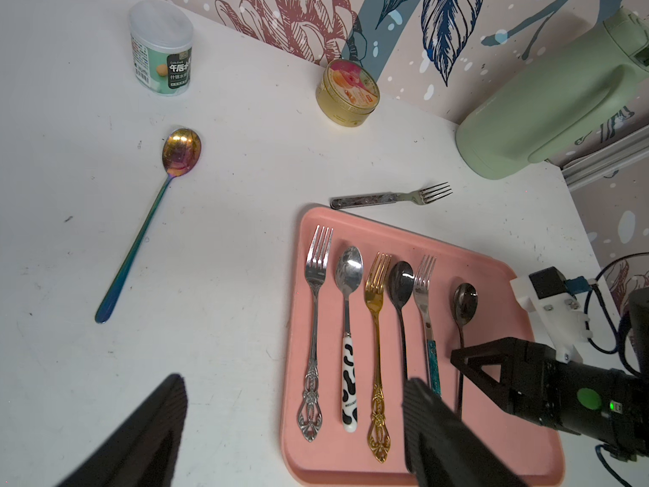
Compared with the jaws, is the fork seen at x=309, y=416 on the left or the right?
right
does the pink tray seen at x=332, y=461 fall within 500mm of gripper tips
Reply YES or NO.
YES
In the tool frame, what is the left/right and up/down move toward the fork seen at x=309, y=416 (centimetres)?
right by 1.2 and down by 19.5
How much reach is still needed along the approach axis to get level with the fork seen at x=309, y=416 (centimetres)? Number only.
10.9
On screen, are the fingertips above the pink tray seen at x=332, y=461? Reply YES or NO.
YES
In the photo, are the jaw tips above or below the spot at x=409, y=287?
below
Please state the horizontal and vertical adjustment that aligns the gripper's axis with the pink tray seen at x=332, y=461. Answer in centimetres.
right by 3.4 and down by 22.5
